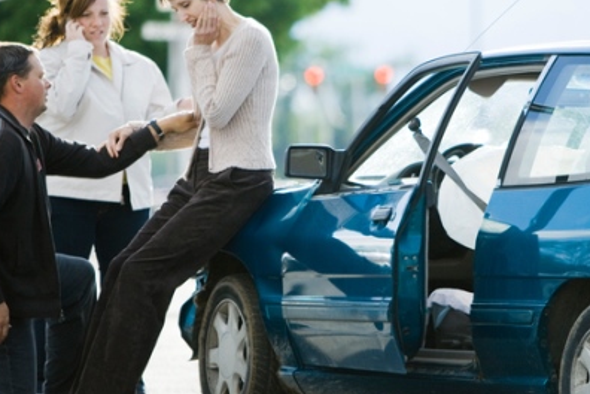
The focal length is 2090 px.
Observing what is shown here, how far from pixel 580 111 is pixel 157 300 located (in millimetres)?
2379

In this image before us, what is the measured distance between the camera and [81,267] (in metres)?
9.07

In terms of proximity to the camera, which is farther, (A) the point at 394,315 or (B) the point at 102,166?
(B) the point at 102,166

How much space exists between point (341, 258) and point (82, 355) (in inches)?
54.6

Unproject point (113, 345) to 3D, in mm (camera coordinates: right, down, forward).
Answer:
(-759, 621, 8762)

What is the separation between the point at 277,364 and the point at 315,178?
2.70ft

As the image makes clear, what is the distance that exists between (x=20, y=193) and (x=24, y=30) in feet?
127

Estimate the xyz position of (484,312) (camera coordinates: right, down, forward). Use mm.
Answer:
(668, 406, 7326)

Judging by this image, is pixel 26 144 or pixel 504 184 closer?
pixel 504 184

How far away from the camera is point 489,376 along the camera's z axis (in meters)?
7.42

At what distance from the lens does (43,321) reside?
9448 mm

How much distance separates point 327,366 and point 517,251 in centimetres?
147

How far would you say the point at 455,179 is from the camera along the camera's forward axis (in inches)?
319

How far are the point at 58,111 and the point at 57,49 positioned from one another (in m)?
0.31

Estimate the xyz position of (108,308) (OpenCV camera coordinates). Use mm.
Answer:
(-791, 469, 8840)

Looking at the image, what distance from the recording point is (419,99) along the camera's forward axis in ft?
27.7

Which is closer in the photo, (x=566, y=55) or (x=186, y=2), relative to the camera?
(x=566, y=55)

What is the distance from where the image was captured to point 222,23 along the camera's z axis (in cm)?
898

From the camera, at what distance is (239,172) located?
352 inches

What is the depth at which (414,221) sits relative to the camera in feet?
25.4

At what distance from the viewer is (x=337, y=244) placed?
324 inches
